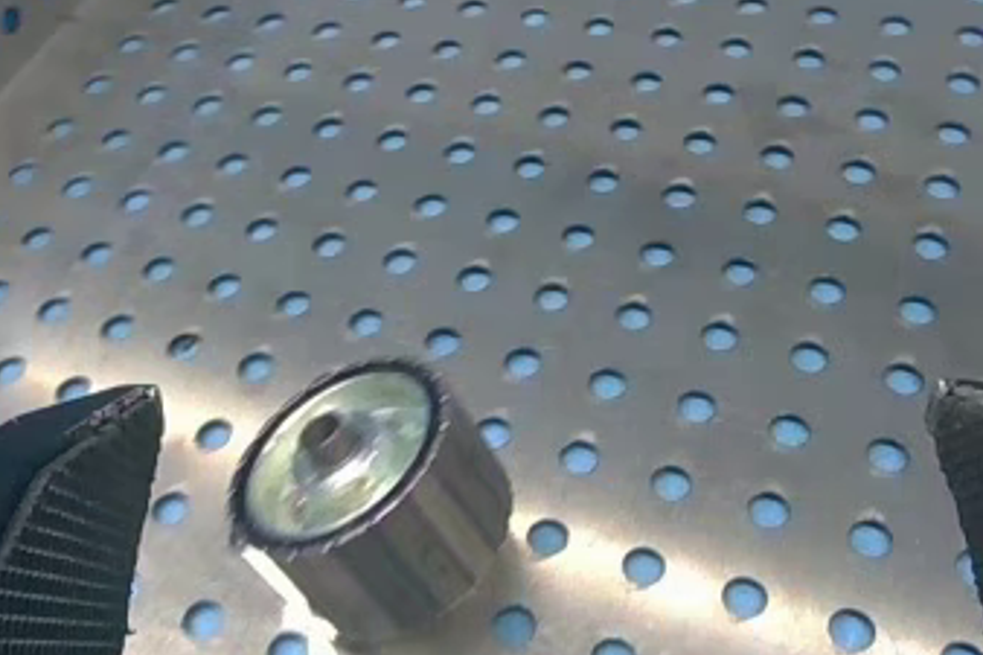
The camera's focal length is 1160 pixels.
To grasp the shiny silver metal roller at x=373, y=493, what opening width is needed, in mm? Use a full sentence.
Side to side, the width of the shiny silver metal roller at x=373, y=493 is about 39 millimetres.
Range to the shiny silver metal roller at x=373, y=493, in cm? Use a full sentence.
The estimated depth of the shiny silver metal roller at x=373, y=493 from the camera is 15.8 centimetres.
